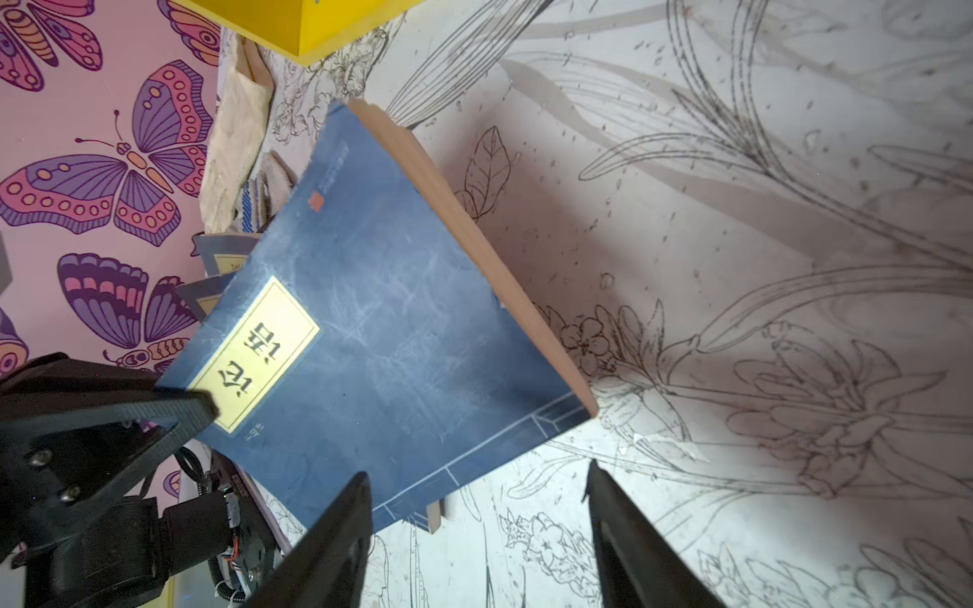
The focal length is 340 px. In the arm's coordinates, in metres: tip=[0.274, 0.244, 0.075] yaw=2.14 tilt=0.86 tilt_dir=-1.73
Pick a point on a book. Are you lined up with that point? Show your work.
Book: pixel (376, 355)
Going straight down, the gripper lands at: (539, 452)
Gap right in the image ~ -0.063 m
Gap up in the image ~ 0.030 m
Image right, in the arm's axes = (cos(yaw), sin(yaw)) = (cos(2.14), sin(2.14)) = (-0.539, 0.842)
Image up, in the arm's axes = (-sin(yaw), cos(yaw)) = (-0.842, -0.539)
Move = gap right * image right + gap up * image up = -0.063 * (-0.539, 0.842) + 0.030 * (-0.842, -0.539) = (0.009, -0.069) m
Goal = tip + move = (0.274, 0.244) + (0.009, -0.069) = (0.283, 0.175) m
Length of the move = sqrt(0.009**2 + (-0.069)**2) = 0.070 m
Lined up (within 0.02 m)? 0.070 >= 0.02, so no
